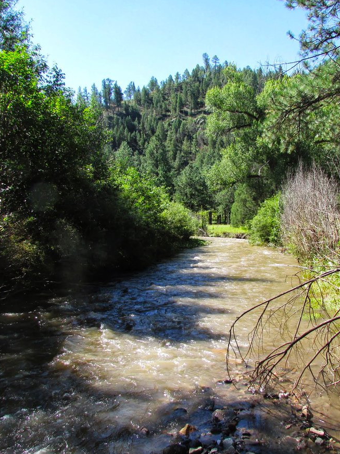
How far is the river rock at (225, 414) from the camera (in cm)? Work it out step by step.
Endpoints: (212, 415), (235, 414)
True span ≈ 28.6 cm
Span in pixels = √((235 − 212)² + (415 − 414)²) = 23 px
Focal length ≈ 320 px
Depth = focal length × true span / span in pixels = 320 × 28.6 / 23 = 397.9 cm
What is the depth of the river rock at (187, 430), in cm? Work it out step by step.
Endpoints: (179, 434), (194, 425)
True span ≈ 18.9 cm
Span in pixels = √((194 − 179)² + (434 − 425)²) = 17 px
Depth = focal length × true span / span in pixels = 320 × 18.9 / 17 = 355.8 cm
